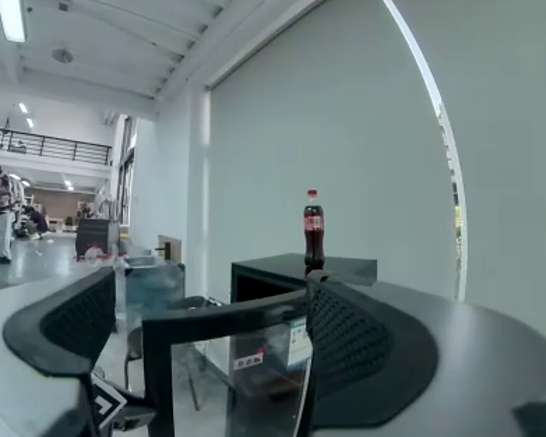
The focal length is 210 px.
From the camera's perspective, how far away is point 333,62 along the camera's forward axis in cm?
100.0

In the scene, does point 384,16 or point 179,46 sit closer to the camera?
point 384,16

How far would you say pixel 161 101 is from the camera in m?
2.124

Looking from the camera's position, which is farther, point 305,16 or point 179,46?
point 179,46

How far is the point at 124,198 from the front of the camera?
4309 mm

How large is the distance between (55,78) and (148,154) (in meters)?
1.658

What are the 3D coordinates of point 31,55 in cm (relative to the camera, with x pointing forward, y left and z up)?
(81.5, 244.7, 162.6)

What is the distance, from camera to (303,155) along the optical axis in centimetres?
118.6

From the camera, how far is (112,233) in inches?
93.34

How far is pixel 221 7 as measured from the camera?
114.2 cm

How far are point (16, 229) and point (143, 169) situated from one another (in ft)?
13.374

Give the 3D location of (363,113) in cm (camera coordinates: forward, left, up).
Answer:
(94.9, -46.1, 47.4)

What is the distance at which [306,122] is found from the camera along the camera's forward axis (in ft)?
3.786

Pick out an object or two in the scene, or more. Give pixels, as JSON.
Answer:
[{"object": "glass door", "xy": [263, 397]}]

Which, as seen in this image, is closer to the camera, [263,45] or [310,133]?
[310,133]

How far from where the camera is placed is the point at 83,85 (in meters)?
1.562

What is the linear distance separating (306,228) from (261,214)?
2.451ft

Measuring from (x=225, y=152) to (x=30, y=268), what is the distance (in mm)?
3961
